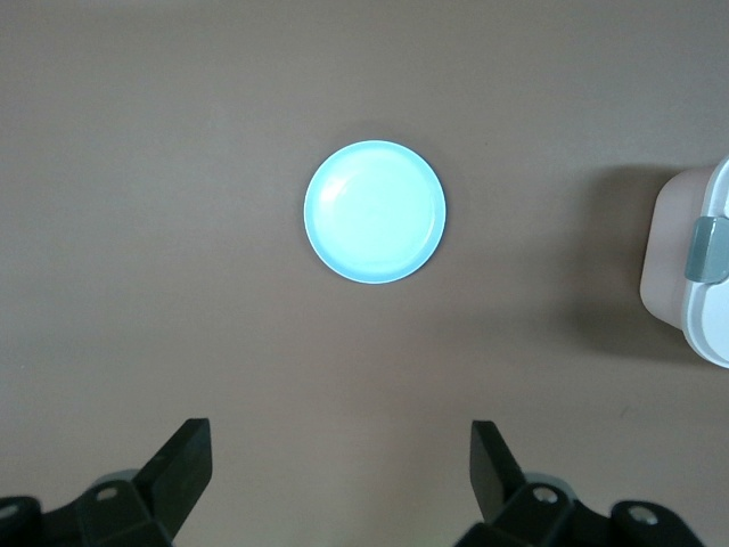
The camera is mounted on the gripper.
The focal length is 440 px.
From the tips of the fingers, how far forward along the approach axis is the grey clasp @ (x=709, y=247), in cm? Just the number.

27.2

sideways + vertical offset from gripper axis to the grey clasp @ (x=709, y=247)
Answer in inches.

13.5 right, 2.7 up

